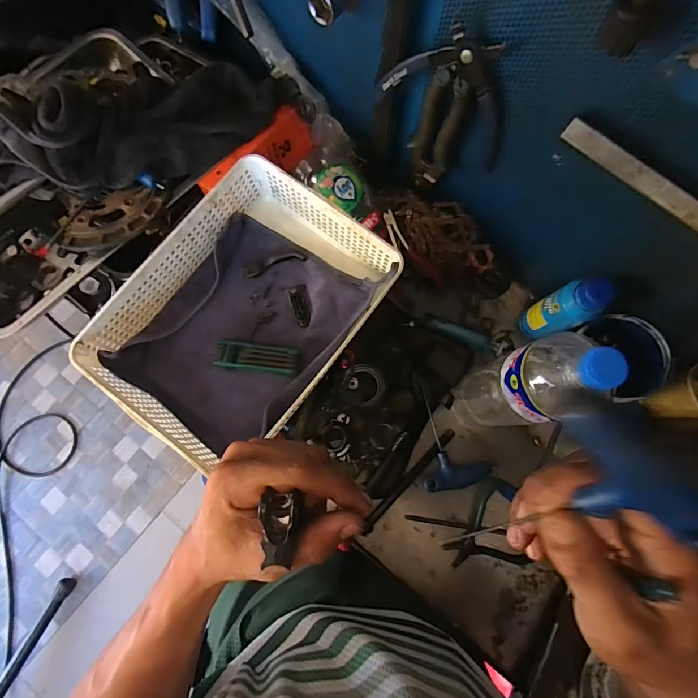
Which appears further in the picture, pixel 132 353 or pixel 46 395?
pixel 46 395

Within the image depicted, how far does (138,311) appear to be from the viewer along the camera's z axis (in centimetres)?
50.3

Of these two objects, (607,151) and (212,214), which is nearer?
(607,151)

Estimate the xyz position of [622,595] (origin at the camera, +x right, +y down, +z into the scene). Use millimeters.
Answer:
(129, 116, 187)

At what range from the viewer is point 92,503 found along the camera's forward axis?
1301 mm

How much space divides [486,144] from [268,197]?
0.949 feet

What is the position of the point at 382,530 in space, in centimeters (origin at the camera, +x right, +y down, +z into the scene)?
(4.3, 23.1, 50.7)

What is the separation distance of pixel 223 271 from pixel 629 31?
45.9 centimetres

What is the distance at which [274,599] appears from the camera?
42.9cm

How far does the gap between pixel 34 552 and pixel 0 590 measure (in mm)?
133

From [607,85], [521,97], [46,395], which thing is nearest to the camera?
[607,85]

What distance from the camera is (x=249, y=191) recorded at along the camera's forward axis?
53.3cm

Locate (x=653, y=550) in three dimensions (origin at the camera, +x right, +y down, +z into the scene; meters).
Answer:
(0.145, 0.096, 0.189)

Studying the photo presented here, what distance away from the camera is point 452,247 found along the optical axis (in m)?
0.56

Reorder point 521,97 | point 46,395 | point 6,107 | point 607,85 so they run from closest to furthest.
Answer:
1. point 607,85
2. point 521,97
3. point 6,107
4. point 46,395

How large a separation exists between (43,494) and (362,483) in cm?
132.5

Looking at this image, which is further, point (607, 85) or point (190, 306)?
point (190, 306)

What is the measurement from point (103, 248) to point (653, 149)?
1.830 feet

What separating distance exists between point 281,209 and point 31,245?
0.34 metres

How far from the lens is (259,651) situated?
0.36 meters

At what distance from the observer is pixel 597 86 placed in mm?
308

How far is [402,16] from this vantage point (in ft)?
1.18

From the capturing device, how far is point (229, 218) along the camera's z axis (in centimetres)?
52.8
